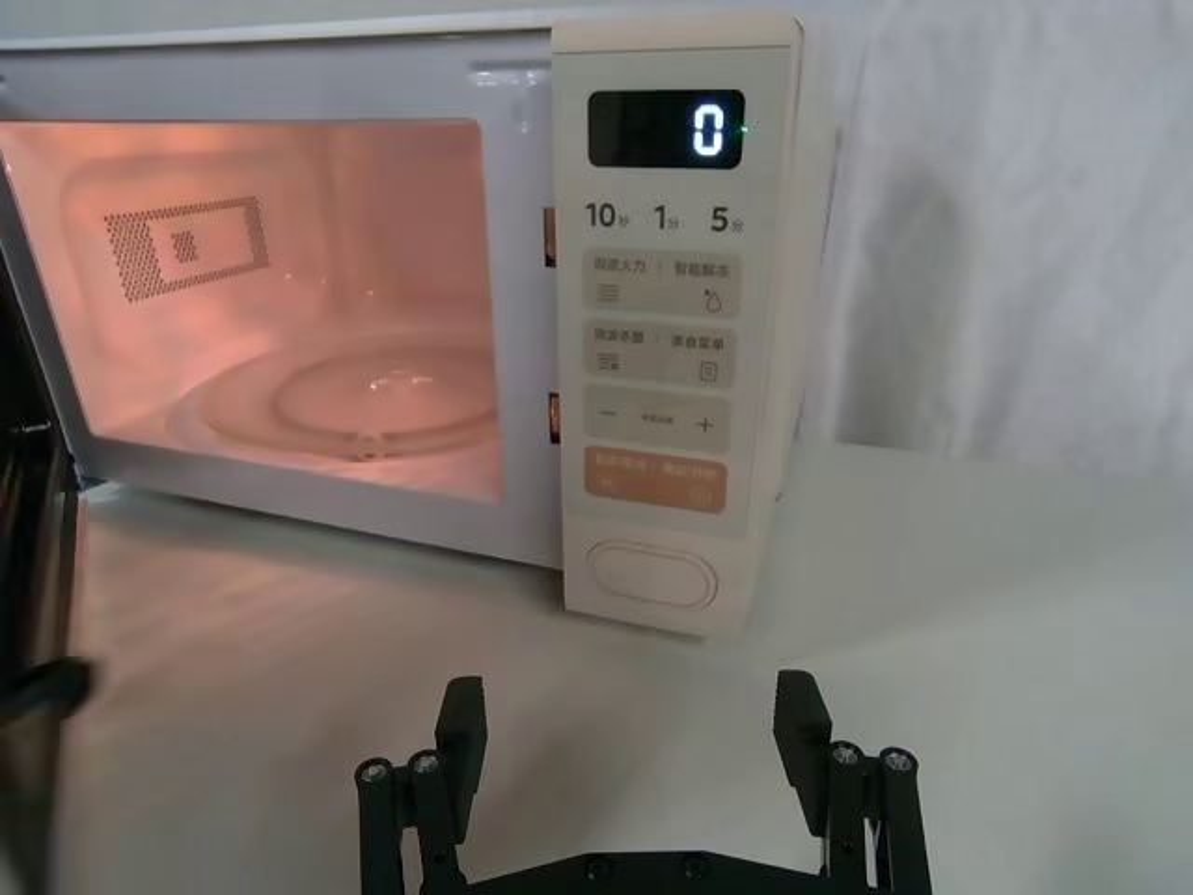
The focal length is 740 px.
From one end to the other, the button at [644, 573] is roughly 0.056m.
